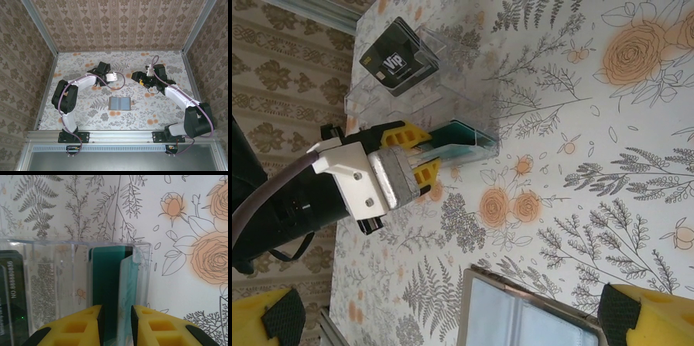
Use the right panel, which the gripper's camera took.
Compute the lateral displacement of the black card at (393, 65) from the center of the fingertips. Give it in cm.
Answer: left: 5.5 cm
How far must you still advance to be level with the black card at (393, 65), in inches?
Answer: 10.2 in
